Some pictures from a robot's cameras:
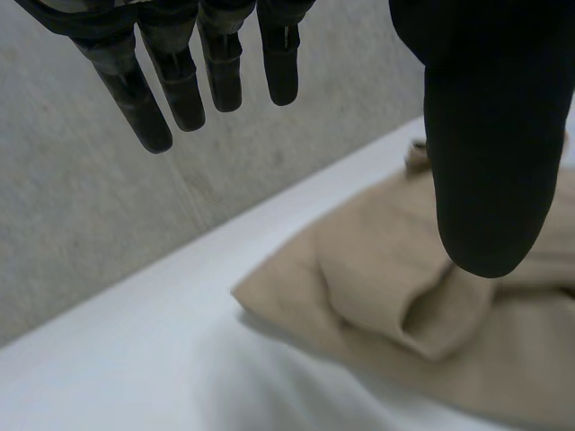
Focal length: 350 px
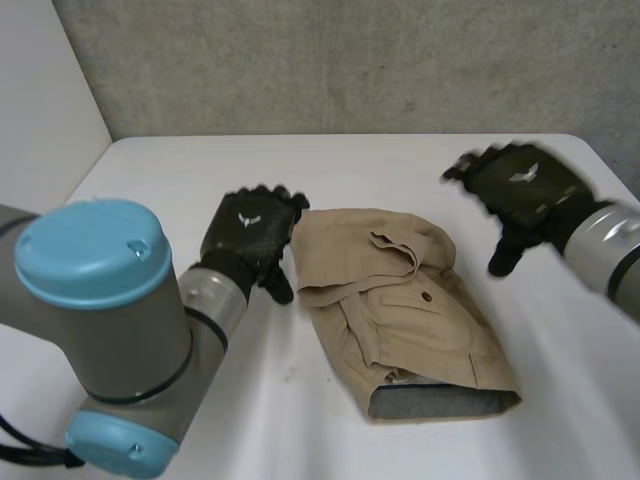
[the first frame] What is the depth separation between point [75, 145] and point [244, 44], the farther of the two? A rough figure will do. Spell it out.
four inches
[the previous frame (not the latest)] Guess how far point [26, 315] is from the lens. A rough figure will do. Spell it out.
twenty-three inches
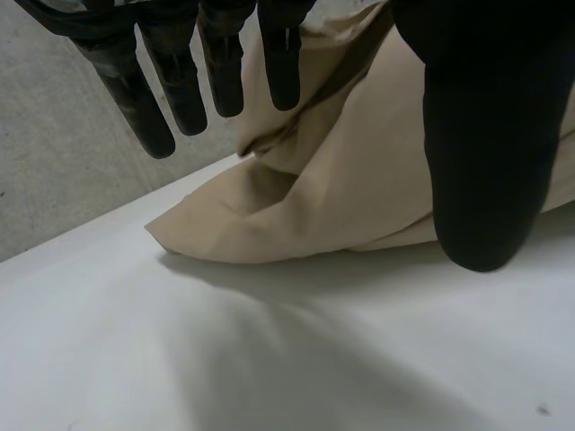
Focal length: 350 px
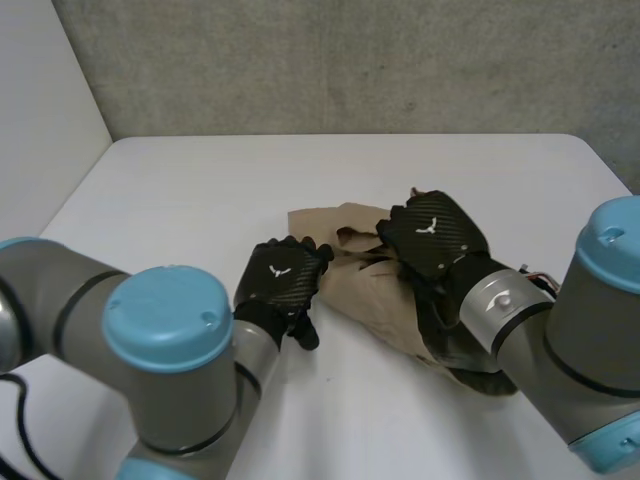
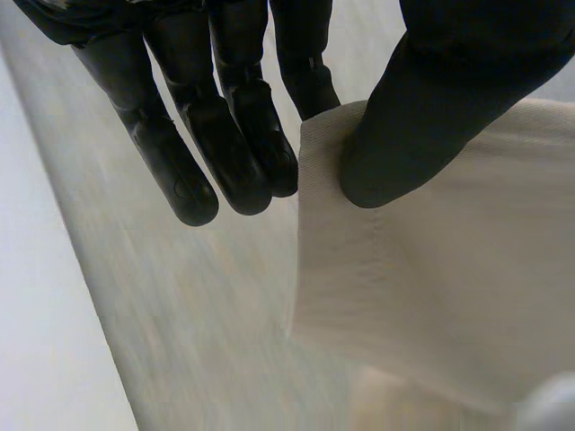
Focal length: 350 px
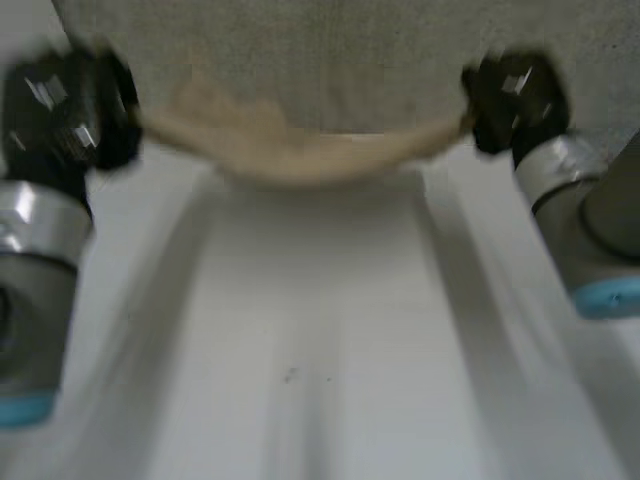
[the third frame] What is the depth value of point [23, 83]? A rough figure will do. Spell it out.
twenty-two inches
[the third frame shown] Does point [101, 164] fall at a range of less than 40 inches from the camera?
yep
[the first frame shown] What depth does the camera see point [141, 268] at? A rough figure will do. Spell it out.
twenty-six inches
